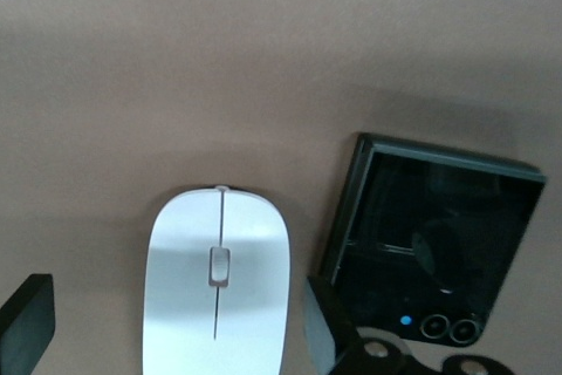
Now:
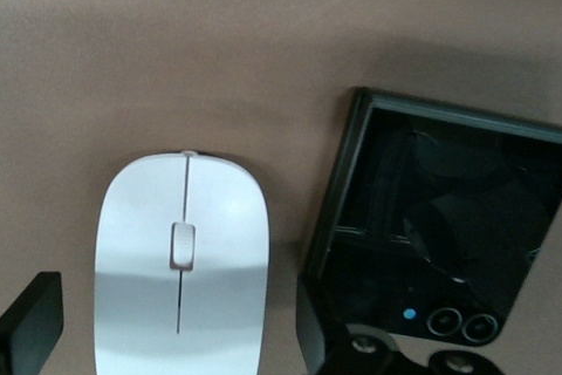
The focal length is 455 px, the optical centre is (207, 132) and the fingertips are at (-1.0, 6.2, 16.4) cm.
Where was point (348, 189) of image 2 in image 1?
[354, 216]
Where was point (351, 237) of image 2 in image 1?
[358, 254]
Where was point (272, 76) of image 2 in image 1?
[290, 124]
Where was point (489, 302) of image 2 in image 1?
[472, 310]
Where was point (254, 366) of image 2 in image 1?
[276, 367]
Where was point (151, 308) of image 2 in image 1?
[192, 319]
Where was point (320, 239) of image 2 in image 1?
[330, 258]
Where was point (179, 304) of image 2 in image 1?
[216, 314]
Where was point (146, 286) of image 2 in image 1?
[188, 300]
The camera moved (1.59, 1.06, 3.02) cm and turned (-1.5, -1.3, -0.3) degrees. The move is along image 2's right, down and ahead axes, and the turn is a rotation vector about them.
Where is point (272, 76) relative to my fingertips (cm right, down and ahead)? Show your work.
Match in image 1: (290, 124)
Lens distortion: small
Without the rotation = (290, 124) rotated by (1.5, 1.3, 0.3) degrees = (301, 112)
Parallax in y = 112 - 76 = 36 px
Pixels from centre = 112 - 132 = -20 px
Depth = (focal length * move down - pixels from centre * move ahead) / parallax = (455 * 1.06 - (-20) * 3.02) / 36 = (482.3 - (-60.4)) / 36 = 542.7 / 36 = 15.1 cm
Right of the camera = (x - centre x) * depth / focal length = (272 - 207) * 15.1 / 455 = 2.2 cm
Down from the camera = (y - centre y) * depth / focal length = (76 - 132) * 15.1 / 455 = -1.9 cm
Offset = (right, down, depth) - fingertips = (2.2, -1.9, 15.1) - (-1.0, 6.2, 16.4) = (3.2, -8.1, -1.3) cm
Is that point where the fingertips would close? no
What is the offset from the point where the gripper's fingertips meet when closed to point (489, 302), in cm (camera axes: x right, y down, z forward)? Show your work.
Match in image 1: (472, 310)
Lens distortion: small
Without the rotation = (472, 310) rotated by (1.5, 1.3, 0.3) degrees = (482, 300)
Parallax in x = 482 - 489 = -7 px, too small to triangulate
Depth ~ 15.9 cm
Right of the camera ~ 10.0 cm
Down from the camera ~ 6.0 cm
Offset = (right, down, depth) - fingertips = (10.0, 6.0, 15.9) - (-1.0, 6.2, 16.4) = (11.0, -0.2, -0.5) cm
Is that point where the fingertips would close? no
